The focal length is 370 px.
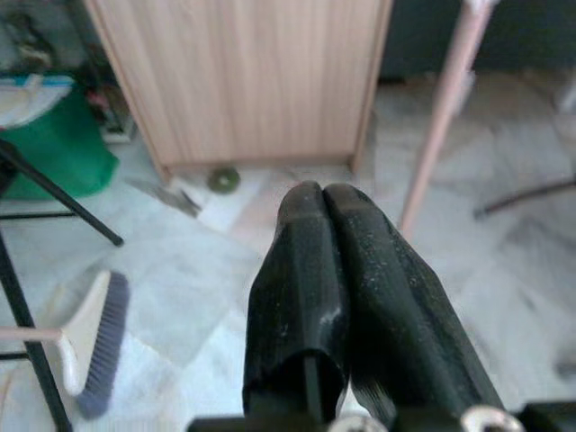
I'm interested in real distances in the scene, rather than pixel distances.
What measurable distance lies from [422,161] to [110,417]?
72.4 centimetres

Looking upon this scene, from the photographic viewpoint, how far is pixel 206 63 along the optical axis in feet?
2.564

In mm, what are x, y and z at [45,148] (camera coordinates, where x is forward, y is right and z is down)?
(881, -586, -156)

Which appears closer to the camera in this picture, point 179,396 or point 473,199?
point 179,396

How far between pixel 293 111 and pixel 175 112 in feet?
0.923

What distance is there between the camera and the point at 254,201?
1.021 metres

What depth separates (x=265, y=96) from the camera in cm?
85.7

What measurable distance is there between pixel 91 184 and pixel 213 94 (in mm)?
451

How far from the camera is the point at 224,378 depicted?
2.436 ft

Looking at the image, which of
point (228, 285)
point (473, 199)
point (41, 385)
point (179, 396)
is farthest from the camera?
point (473, 199)

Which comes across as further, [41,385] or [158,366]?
[158,366]

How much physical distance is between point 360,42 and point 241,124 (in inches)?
13.18

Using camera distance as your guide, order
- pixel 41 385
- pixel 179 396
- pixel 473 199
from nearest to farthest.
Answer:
1. pixel 41 385
2. pixel 179 396
3. pixel 473 199

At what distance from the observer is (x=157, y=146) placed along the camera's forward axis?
0.943m

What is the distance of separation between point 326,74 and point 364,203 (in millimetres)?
809

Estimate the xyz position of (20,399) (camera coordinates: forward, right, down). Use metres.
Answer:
(0.720, -0.525, 0.365)

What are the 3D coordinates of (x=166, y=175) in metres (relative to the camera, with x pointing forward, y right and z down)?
(1.038, -0.344, -0.104)

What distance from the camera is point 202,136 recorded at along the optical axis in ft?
3.056

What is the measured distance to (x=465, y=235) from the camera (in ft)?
3.084

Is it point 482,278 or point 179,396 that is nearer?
point 179,396

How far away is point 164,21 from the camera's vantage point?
0.706 meters

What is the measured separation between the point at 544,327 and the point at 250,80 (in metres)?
0.850

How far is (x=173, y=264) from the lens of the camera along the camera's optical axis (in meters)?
0.903
